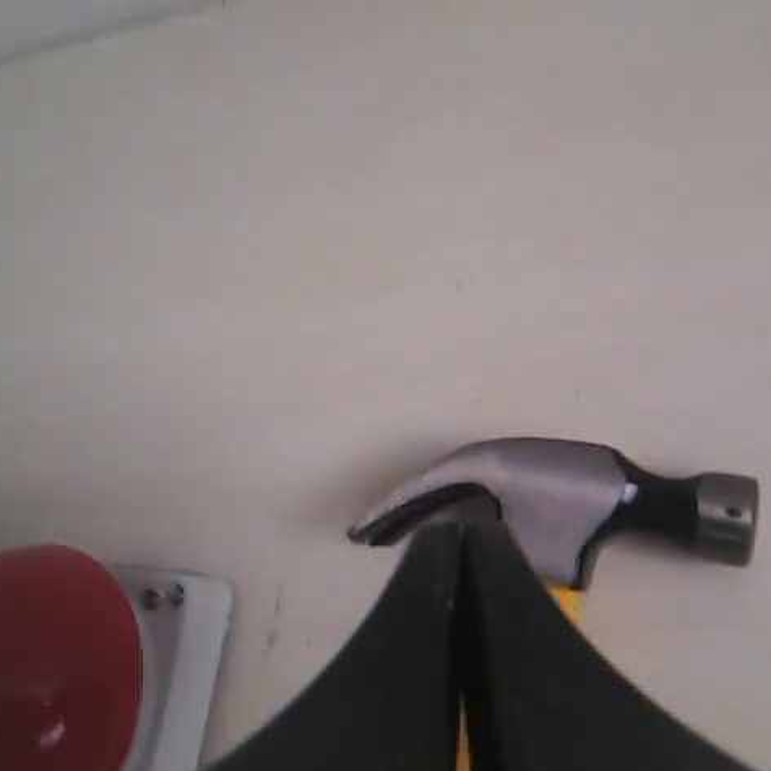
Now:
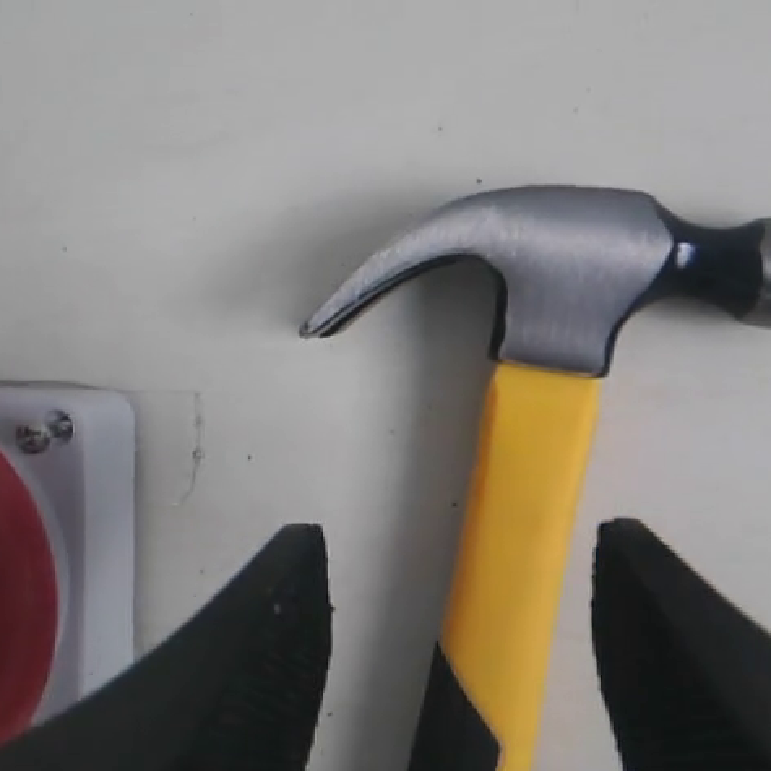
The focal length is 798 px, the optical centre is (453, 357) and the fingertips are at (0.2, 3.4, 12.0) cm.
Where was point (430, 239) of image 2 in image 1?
[449, 471]
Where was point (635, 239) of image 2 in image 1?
[599, 479]
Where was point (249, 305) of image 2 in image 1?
[319, 521]
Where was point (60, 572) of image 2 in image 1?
[146, 706]
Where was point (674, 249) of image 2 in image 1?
[624, 487]
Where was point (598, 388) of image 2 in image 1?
[577, 598]
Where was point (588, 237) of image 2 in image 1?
[564, 476]
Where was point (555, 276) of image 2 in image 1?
[538, 504]
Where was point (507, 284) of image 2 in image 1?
[502, 508]
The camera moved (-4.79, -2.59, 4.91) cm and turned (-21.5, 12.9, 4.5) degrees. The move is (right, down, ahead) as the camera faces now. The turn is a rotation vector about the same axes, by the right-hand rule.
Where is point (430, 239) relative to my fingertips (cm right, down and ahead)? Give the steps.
In image 1: (449, 471)
Lens distortion: small
Without the rotation = (449, 471) rotated by (21.5, -12.9, -4.5) degrees = (260, 173)
Parallax in x = 260 − 430 = -170 px
Pixels from centre = 260 − 453 = -193 px
Depth = (focal length × move right − pixels from centre × move ahead) / parallax = (798 × (-4.79) − (-193) × 4.91) / (-170) = (-3822.42 − (-947.63)) / (-170) = -2874.79 / (-170) = 16.9 cm
Right of the camera = (x − centre x) × depth / focal length = (430 − 453) × 16.9 / 798 = -0.5 cm
Down from the camera = (y − centre y) × depth / focal length = (239 − 357) × 16.9 / 798 = -2.5 cm
Offset = (right, down, depth) − fingertips = (-0.5, -2.5, 16.9) − (0.2, 3.4, 12.0) = (-0.7, -5.9, 4.9) cm
Would closing now pinch that exact spot? no
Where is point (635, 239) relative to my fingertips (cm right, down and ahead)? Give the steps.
In image 1: (599, 479)
Lens distortion: small
Without the rotation = (599, 479) rotated by (21.5, -12.9, -4.5) degrees = (414, 170)
Parallax in x = 414 − 635 = -221 px
Pixels from centre = 414 − 453 = -39 px
Depth = (focal length × move right − pixels from centre × move ahead) / parallax = (798 × (-4.79) − (-39) × 4.91) / (-221) = (-3822.42 − (-191.49)) / (-221) = -3630.93 / (-221) = 16.4 cm
Right of the camera = (x − centre x) × depth / focal length = (635 − 453) × 16.4 / 798 = 3.7 cm
Down from the camera = (y − centre y) × depth / focal length = (239 − 357) × 16.4 / 798 = -2.4 cm
Offset = (right, down, depth) − fingertips = (3.7, -2.4, 16.4) − (0.2, 3.4, 12.0) = (3.5, -5.8, 4.4) cm
Would closing now pinch that exact spot? no
